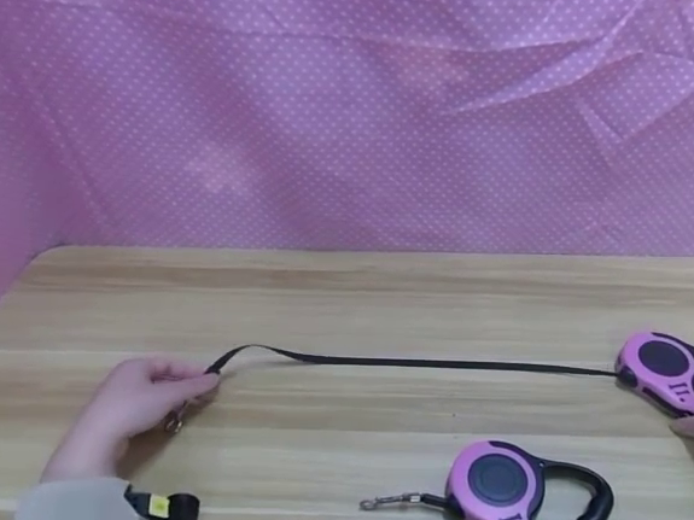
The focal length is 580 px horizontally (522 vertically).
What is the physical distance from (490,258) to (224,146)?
1.141 ft

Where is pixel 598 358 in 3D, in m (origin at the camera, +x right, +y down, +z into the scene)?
(0.251, 0.110, 0.553)

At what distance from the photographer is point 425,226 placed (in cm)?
69.2

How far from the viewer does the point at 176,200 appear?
2.333ft

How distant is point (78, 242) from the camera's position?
30.37 inches

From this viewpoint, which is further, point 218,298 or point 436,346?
point 218,298

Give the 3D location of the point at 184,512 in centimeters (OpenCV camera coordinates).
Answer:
(-12.1, 21.2, 46.1)

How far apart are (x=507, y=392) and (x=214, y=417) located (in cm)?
27.1

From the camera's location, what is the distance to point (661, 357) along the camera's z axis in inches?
20.61

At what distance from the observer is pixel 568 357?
555mm

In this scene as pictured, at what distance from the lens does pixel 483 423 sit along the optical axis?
1.680 ft

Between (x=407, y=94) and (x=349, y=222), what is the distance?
0.182 m

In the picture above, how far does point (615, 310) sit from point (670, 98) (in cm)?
25.4

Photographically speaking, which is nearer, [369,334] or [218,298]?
[369,334]

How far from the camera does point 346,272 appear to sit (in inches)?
27.99

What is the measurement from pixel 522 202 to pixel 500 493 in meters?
0.362

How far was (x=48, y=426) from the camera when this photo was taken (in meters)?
0.574

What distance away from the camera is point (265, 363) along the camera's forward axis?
0.592 meters

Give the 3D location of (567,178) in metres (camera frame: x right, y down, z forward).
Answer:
(0.250, -0.102, 0.628)

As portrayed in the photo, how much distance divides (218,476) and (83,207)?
40.5 cm
